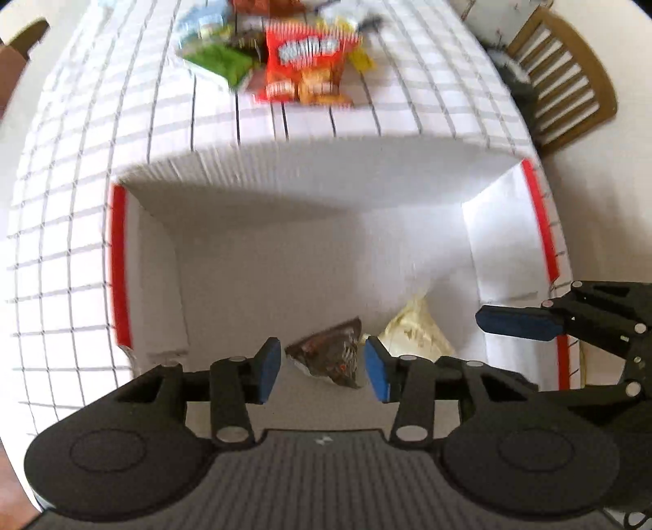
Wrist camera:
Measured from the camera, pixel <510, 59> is 706mm away.
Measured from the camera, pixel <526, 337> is 148mm away.
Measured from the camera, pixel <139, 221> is 161mm away.
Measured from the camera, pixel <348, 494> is 44mm away.
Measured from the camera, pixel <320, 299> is 249mm away.
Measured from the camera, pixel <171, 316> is 202mm away.
